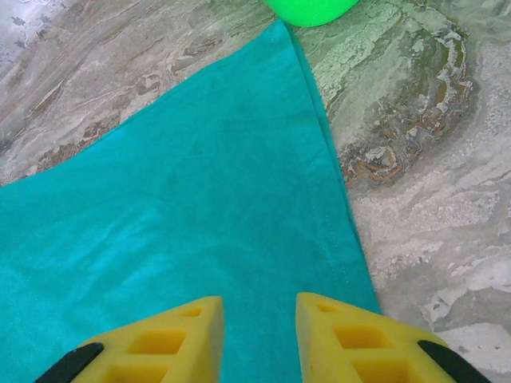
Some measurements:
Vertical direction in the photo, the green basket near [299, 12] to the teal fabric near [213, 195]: down.
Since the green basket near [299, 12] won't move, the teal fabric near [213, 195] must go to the right in the image to meet it.
